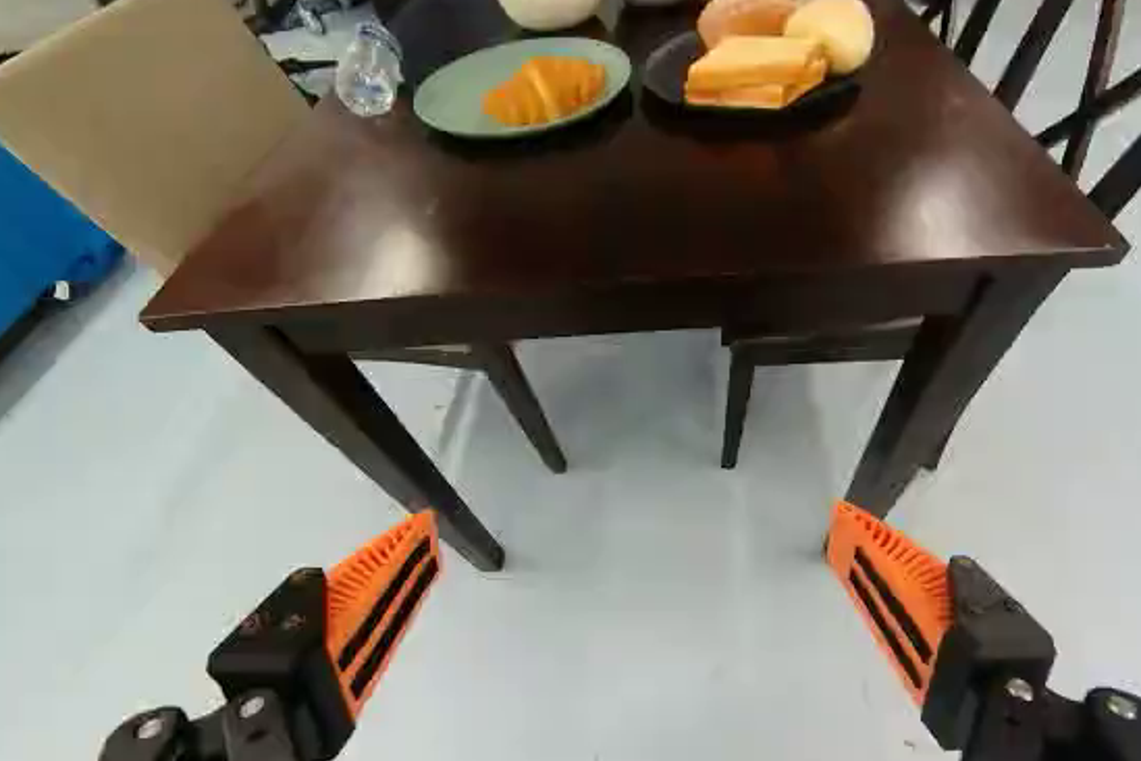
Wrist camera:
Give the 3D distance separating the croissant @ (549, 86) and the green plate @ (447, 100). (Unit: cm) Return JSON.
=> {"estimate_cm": 14.9}
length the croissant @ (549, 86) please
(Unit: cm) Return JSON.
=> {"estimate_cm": 13.8}
